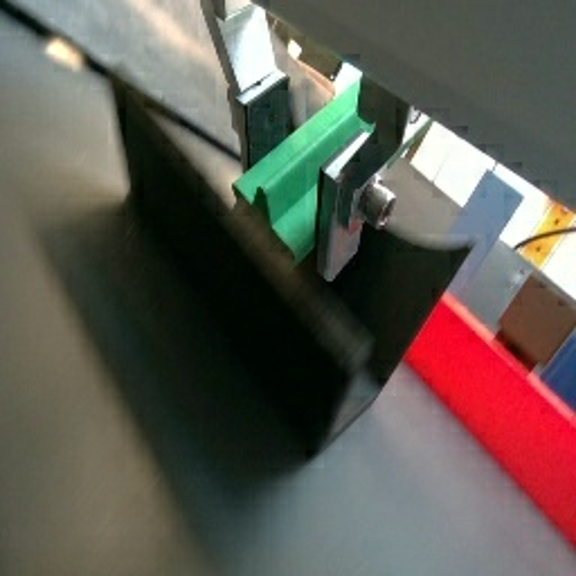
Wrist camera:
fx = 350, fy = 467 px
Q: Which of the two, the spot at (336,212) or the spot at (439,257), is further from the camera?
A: spot at (439,257)
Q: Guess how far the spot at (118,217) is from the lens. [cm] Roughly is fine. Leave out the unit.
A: 14
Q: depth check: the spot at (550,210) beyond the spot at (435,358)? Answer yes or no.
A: yes
